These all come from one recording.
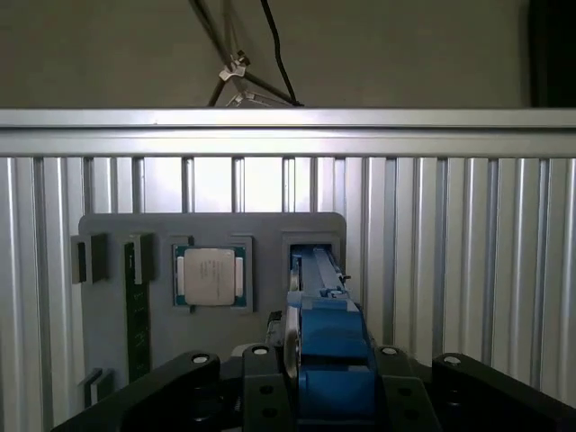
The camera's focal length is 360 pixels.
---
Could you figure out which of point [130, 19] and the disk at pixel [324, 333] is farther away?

point [130, 19]

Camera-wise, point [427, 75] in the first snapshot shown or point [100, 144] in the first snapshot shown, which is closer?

point [100, 144] in the first snapshot shown

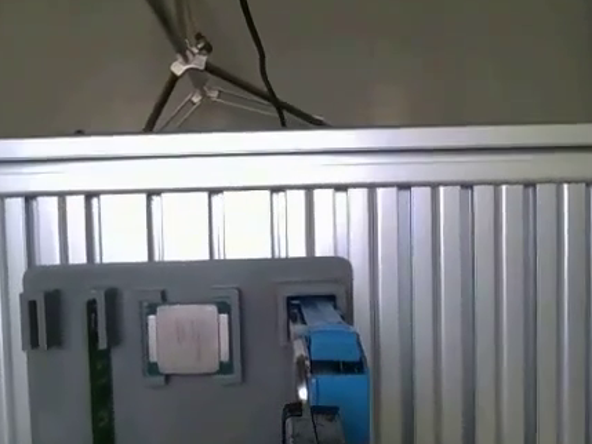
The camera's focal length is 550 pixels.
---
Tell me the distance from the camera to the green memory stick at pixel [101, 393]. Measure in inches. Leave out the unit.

12.4

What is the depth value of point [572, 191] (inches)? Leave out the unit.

14.2

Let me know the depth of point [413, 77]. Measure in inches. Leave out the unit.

47.1

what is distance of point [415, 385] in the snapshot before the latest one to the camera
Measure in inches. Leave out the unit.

3.6

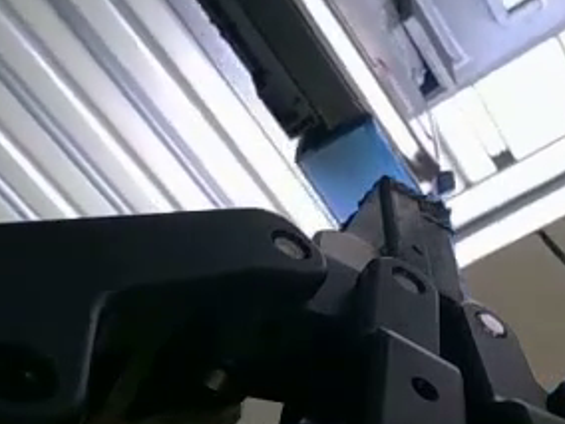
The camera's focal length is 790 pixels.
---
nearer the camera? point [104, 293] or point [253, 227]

point [104, 293]

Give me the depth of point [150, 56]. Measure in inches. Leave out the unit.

13.2

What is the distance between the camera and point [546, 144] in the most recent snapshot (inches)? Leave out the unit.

13.2

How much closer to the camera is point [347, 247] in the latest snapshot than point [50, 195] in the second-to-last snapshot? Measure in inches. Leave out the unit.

8.2

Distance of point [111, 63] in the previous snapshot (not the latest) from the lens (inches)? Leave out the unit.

46.5

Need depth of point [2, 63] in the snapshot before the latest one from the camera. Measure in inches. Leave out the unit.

46.1

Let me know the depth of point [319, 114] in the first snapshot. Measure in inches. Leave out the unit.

10.9

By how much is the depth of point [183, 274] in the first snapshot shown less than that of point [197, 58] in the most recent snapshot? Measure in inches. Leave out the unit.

2.8

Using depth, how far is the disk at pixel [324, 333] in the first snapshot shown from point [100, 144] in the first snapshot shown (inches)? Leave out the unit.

9.8

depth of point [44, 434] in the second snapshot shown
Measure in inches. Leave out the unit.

12.9

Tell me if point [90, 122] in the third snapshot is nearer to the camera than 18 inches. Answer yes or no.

yes

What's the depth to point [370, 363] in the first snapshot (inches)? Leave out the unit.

4.1

